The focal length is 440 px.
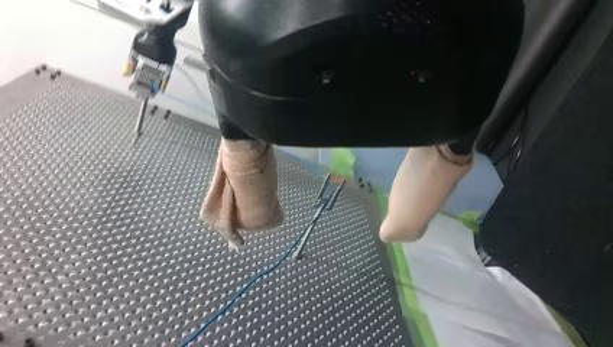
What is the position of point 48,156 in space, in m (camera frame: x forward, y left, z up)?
(0.717, 0.428, 0.049)

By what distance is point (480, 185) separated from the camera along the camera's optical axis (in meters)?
1.402

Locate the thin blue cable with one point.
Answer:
[239,294]

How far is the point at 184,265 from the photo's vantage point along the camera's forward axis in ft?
2.096

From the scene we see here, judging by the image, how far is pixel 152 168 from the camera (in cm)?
80.2

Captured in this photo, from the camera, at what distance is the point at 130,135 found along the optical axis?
865mm

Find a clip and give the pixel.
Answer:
(321, 210)

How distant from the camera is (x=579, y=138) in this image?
0.910 m

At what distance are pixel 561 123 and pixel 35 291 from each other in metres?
0.985

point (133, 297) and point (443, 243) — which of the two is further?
point (443, 243)

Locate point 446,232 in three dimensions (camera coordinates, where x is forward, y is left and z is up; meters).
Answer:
(1.104, -0.337, -0.113)

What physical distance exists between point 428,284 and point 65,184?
2.183ft

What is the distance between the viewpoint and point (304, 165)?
108.0 cm

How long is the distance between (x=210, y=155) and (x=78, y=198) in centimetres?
30.7

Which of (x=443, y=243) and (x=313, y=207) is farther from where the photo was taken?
(x=443, y=243)

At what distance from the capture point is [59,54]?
1.146 meters

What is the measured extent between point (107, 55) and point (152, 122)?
0.464 meters

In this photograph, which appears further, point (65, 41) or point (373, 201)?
point (65, 41)

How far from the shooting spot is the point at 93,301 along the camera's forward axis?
0.532 meters
